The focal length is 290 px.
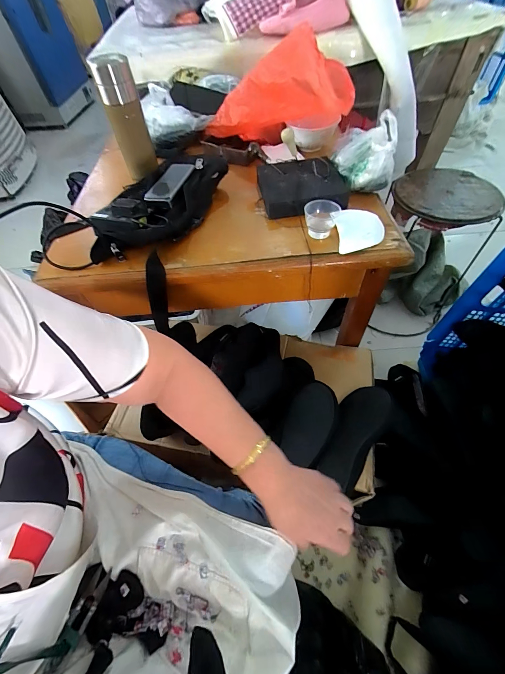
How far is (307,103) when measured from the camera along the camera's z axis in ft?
1.784

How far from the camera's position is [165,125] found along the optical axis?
67.8 cm

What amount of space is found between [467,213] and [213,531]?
2.939ft

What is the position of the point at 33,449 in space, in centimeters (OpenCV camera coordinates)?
(-17.8, 9.2, 23.3)

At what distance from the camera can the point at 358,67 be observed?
759mm

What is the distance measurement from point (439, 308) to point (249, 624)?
1.055 m

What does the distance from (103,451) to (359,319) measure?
553 mm

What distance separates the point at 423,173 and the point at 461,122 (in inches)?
50.21

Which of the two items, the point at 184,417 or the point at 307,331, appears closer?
the point at 184,417

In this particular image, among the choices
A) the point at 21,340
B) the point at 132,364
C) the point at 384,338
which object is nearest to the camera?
the point at 21,340

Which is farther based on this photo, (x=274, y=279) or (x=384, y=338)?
(x=384, y=338)

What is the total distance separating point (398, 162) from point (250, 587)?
1.045 meters

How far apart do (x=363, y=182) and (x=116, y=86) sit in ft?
1.542

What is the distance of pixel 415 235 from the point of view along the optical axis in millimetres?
994

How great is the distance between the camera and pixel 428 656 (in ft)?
1.785

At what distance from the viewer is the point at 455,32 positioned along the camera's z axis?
73.2 centimetres

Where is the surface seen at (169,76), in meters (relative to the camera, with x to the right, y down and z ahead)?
(-0.210, -0.659, 0.723)

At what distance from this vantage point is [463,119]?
162.9cm

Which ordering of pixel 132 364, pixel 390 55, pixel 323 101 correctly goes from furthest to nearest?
pixel 390 55 > pixel 323 101 > pixel 132 364

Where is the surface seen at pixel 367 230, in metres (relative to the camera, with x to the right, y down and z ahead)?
(0.189, -0.176, 0.470)

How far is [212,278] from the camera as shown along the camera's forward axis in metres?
0.471

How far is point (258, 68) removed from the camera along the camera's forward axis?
1.708 feet
